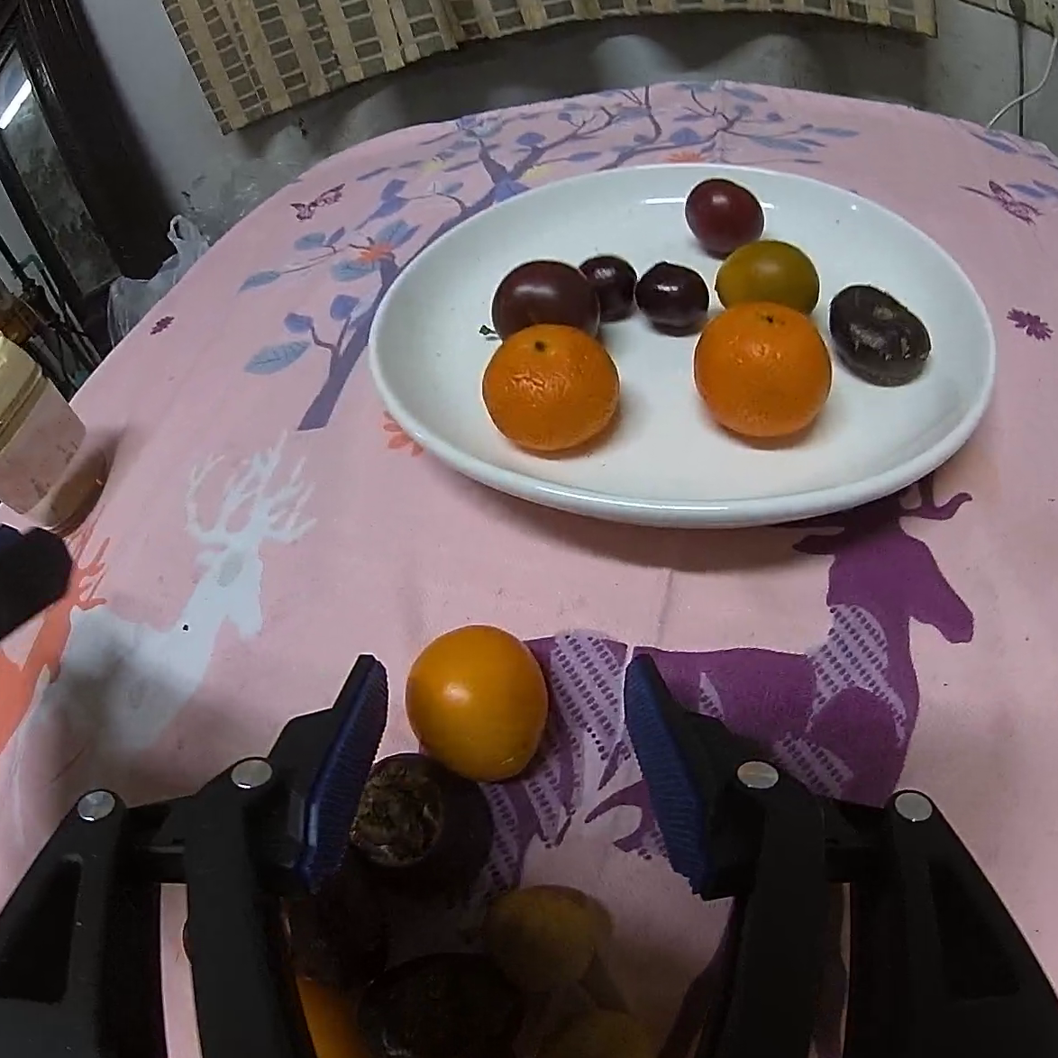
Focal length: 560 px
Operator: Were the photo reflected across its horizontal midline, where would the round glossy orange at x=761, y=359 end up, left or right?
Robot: right
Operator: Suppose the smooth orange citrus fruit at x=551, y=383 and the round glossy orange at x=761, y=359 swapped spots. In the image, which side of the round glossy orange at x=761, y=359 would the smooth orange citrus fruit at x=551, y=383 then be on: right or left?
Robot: right
